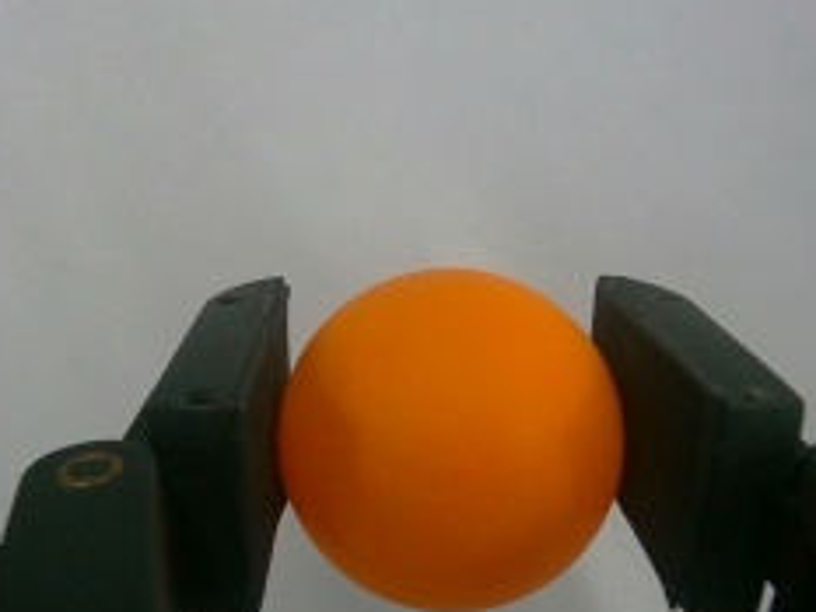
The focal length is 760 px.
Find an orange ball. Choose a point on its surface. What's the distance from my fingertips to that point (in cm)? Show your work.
Where the fingertips would meet: at (447, 400), depth: about 11.2 cm
Orange ball: at (453, 403), depth: about 8.8 cm
Forward = object depth - fingertip depth = 8.8 - 11.2 = -2.4 cm
Right of the fingertips: about -0.1 cm
Down from the fingertips: about -0.1 cm
Distance = sqrt(forward^2 + right^2 + down^2) = sqrt((-2.4)^2 + (-0.1)^2 + (-0.1)^2) = 2.4 cm
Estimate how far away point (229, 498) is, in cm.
7.9
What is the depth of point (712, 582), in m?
0.083
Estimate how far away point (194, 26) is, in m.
0.192
